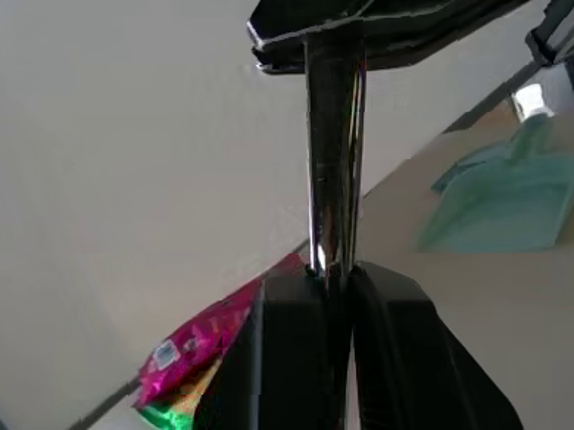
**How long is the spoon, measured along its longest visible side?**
41 millimeters

